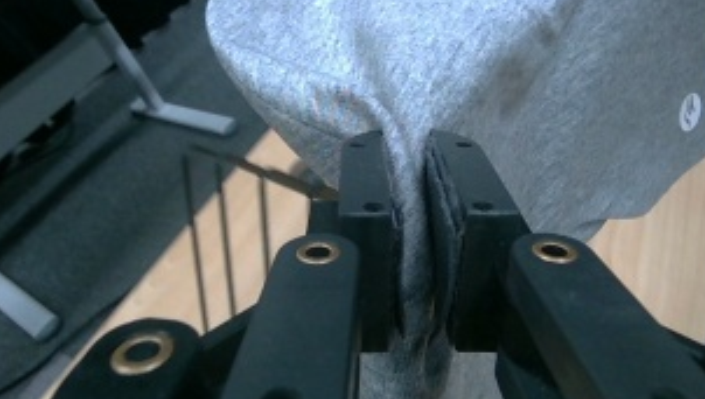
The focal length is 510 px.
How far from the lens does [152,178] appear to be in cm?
167.9

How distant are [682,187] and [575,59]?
29.3 cm

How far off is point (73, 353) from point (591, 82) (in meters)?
1.436

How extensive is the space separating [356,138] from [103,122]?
6.957 ft

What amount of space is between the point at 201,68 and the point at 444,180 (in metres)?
2.100

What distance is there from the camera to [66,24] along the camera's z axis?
6.286 ft

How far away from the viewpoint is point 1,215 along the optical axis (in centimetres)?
175.8

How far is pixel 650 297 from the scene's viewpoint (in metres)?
0.342

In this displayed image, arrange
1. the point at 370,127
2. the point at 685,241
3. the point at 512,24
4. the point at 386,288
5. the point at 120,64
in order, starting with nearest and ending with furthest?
1. the point at 386,288
2. the point at 370,127
3. the point at 512,24
4. the point at 685,241
5. the point at 120,64

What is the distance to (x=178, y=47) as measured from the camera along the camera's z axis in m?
2.206

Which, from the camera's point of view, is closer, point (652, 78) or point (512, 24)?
point (512, 24)

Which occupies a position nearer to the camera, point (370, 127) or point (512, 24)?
point (370, 127)

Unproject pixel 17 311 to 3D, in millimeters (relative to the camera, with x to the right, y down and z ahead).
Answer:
(-895, 299, 1391)

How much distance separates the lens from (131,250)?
1486mm

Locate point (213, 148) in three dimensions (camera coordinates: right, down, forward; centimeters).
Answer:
(-45.9, -17.1, 169.3)

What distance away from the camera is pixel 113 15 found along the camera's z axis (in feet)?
6.915

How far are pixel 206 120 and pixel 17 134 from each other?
0.548 metres

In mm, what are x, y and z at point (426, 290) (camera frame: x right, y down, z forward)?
(14, 18, 99)

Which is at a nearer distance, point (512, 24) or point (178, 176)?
point (512, 24)

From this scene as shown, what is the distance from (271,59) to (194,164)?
1619 millimetres

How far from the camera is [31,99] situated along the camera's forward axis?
60.61 inches

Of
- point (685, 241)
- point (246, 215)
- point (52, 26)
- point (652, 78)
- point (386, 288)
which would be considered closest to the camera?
point (386, 288)

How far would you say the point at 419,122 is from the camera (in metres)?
0.117
